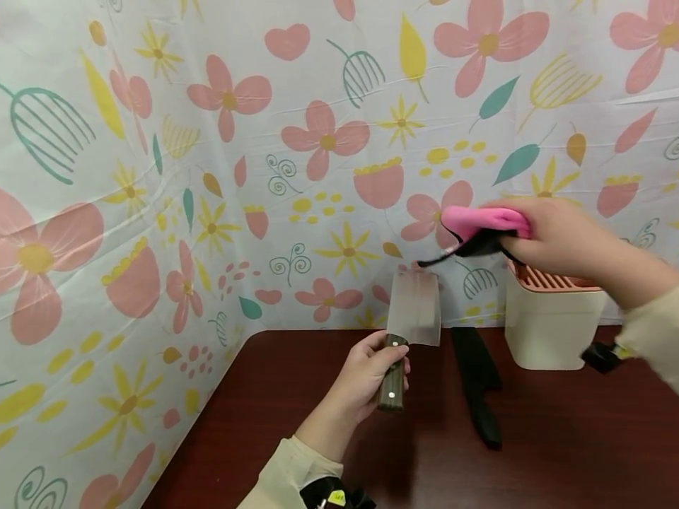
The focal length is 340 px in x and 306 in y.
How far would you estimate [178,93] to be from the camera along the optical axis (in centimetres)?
56.6

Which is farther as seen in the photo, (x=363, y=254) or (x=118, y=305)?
(x=363, y=254)

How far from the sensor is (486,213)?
1.188 ft

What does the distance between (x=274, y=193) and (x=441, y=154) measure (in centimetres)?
31.2

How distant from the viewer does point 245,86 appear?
550 millimetres

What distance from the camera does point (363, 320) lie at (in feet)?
2.608

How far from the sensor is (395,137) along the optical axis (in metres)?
0.538

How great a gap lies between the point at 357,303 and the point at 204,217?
376mm

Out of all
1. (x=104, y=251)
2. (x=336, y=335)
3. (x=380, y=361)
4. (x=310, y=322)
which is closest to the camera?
(x=104, y=251)

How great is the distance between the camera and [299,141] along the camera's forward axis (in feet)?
1.923

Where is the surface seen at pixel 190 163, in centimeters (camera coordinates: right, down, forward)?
(-26.7, -18.2, 61.7)

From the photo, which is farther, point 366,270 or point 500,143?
point 366,270

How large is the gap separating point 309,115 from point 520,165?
0.360m

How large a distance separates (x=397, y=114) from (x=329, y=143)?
4.98 inches

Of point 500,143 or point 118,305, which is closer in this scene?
point 118,305

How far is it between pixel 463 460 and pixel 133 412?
45.2 centimetres

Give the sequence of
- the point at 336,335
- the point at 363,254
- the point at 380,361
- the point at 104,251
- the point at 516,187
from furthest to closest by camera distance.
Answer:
the point at 336,335, the point at 363,254, the point at 516,187, the point at 380,361, the point at 104,251

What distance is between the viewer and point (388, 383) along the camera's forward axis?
1.341 ft

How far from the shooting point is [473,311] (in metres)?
0.720

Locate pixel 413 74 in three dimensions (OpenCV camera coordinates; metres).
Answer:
(0.109, -0.295, 0.491)

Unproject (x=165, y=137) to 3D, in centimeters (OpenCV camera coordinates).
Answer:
(-28.0, -21.0, 55.5)

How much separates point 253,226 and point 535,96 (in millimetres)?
545

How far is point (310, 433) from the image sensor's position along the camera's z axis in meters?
0.394
